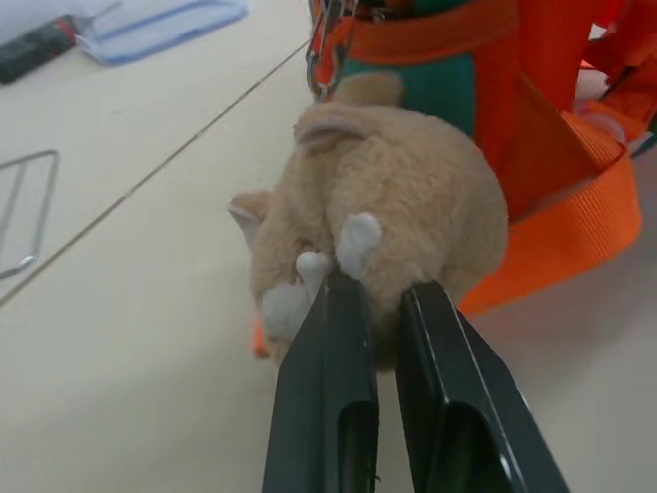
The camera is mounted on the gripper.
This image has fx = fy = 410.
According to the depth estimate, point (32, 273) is 24.3 centimeters from the camera.
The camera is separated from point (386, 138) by 9.5 centimeters.
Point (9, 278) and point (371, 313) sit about 25.8 centimeters from each other.
